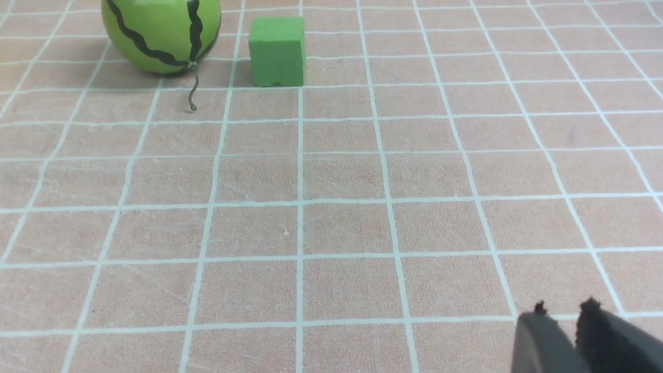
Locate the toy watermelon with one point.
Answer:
(160, 18)

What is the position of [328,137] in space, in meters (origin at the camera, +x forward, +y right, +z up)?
(0.373, -0.002, 0.031)

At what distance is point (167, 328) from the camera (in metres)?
0.263

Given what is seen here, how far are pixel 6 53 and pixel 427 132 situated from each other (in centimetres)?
31.8

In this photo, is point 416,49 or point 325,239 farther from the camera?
point 416,49

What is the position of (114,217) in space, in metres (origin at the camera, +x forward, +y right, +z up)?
(0.317, -0.116, -0.017)

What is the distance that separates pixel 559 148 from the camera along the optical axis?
0.362 m

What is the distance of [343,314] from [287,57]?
20.2cm

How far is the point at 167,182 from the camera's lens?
0.339m

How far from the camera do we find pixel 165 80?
42.4 cm

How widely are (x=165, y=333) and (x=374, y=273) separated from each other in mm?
101

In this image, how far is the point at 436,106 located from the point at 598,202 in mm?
121

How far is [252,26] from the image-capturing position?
41.0 centimetres

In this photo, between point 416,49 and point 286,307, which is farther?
point 416,49

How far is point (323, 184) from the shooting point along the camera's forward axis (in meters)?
0.338

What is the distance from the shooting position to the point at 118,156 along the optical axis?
0.357 meters

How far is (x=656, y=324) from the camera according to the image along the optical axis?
0.264 metres
